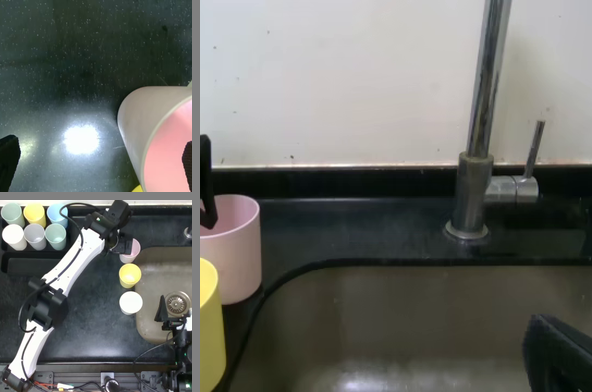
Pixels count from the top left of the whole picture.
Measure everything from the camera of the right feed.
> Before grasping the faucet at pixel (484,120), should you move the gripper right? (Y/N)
Y
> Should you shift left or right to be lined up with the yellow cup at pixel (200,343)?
Should be left.
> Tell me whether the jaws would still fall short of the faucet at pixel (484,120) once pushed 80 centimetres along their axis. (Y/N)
N
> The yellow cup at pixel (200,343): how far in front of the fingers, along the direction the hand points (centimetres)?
8.0 centimetres ahead.
